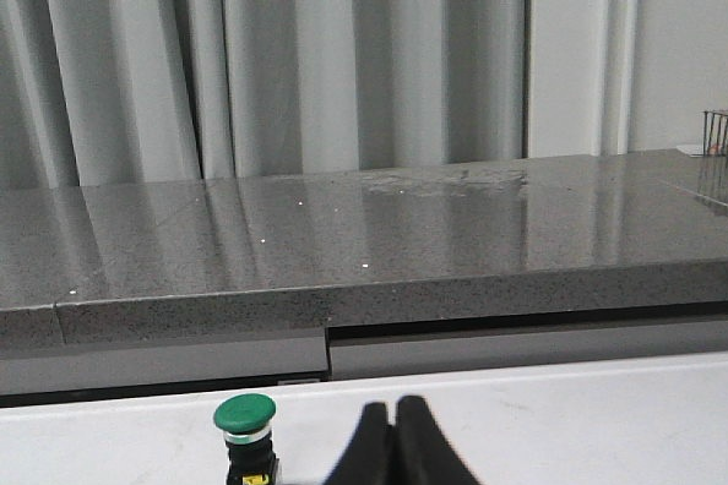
Is the gripper more to the left than the green button is?
(A) Yes
(B) No
Answer: B
After going 10 cm forward, am I still short of the green button?
(A) Yes
(B) No
Answer: A
